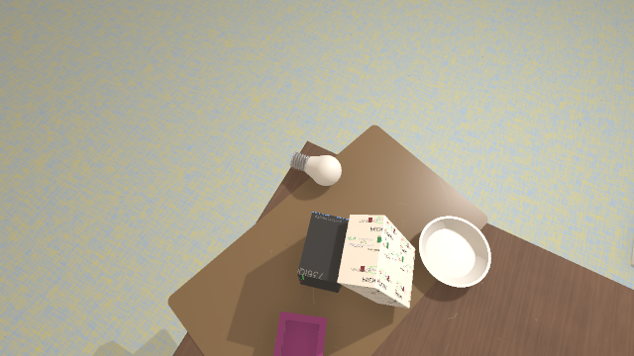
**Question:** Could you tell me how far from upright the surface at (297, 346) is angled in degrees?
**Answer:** 90 deg

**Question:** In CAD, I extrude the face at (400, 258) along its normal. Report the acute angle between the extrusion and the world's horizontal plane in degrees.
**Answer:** 31 deg

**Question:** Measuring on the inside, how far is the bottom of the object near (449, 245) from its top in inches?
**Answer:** 0.6 in

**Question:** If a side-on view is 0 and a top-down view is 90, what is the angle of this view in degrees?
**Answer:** 65 deg

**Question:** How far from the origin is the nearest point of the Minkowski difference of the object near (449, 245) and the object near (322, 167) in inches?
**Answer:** 5.6 in

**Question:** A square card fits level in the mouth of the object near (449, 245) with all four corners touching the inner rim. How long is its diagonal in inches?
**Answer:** 3.6 in

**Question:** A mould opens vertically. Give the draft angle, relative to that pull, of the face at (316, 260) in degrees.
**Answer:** 90 deg

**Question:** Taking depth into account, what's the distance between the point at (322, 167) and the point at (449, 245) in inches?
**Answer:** 8.5 in

